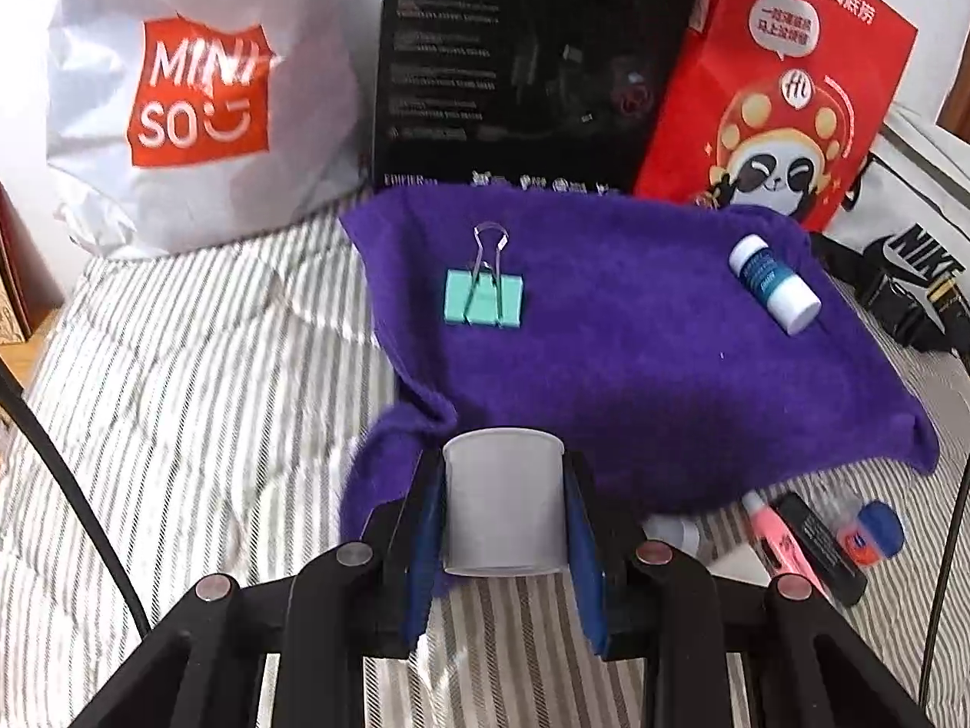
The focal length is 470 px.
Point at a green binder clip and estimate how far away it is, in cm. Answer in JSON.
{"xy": [485, 297], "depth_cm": 25.5}
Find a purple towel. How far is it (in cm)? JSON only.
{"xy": [643, 353], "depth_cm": 26.6}
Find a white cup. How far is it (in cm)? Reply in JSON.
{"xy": [502, 474], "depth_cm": 10.5}
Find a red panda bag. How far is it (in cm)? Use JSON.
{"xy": [792, 58], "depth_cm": 26.5}
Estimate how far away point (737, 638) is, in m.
0.063
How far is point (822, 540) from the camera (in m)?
0.189
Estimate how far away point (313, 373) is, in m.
0.228
